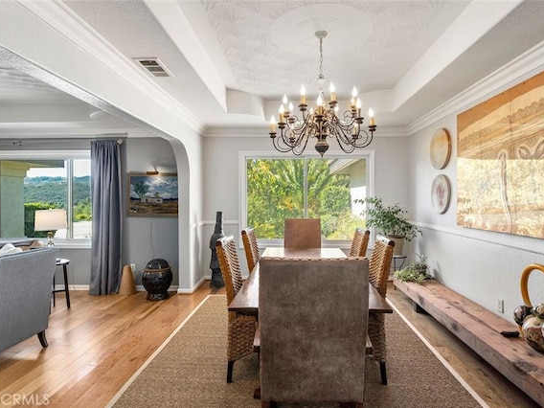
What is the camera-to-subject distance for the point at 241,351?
2420 millimetres

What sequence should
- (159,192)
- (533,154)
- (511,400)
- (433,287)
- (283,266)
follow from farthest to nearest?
(159,192)
(433,287)
(533,154)
(511,400)
(283,266)

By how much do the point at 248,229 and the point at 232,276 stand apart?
1274 mm

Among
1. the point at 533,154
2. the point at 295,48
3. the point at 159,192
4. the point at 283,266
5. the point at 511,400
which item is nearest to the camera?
the point at 283,266

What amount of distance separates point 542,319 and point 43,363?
3671 millimetres

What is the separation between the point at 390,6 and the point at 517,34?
33.2 inches

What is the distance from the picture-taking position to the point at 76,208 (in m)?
5.20

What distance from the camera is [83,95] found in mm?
2467

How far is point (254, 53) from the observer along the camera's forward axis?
3098 mm

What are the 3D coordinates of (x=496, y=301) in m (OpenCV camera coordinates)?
(1.99, 0.86, 2.91)

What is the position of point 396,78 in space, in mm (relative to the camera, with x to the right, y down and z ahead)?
(1409, -1428, 3768)

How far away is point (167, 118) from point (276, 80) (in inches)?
51.0

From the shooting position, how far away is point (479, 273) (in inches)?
125

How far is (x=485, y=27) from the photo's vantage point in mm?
2125

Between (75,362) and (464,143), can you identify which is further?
(464,143)

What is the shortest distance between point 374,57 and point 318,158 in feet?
7.31

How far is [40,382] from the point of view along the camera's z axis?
8.01 ft

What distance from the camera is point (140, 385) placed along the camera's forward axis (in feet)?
7.69

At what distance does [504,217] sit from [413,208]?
2177 millimetres

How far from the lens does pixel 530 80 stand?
2486 millimetres

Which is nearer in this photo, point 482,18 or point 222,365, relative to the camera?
point 482,18

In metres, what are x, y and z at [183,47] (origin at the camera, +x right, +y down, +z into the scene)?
(-0.65, -1.15, 2.50)

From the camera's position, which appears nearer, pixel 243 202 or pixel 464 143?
pixel 464 143
